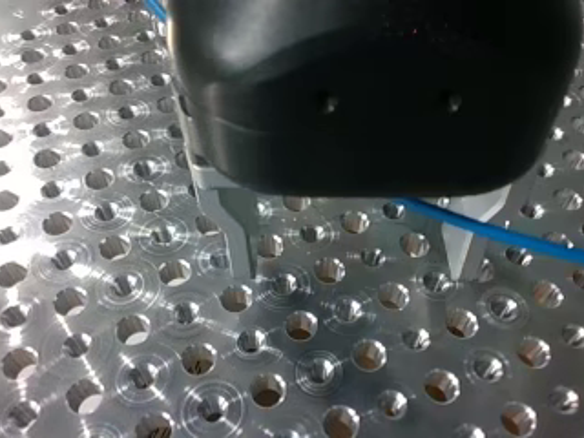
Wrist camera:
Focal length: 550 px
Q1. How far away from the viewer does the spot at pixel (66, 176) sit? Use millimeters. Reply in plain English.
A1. The distance between the lens and the spot at pixel (66, 176) is 183 mm.

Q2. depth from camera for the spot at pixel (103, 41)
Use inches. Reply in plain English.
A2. The range from the camera to the spot at pixel (103, 41) is 8.9 in.

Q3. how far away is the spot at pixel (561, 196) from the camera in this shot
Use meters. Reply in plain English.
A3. The distance between the lens and the spot at pixel (561, 196) is 0.184 m.

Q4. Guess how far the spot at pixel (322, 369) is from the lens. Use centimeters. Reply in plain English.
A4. The spot at pixel (322, 369) is at a depth of 14.4 cm.

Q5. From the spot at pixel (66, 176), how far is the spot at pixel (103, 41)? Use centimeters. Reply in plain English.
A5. The vector from the spot at pixel (66, 176) to the spot at pixel (103, 41) has a length of 7.2 cm.

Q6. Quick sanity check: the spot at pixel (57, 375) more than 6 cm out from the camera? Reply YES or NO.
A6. YES

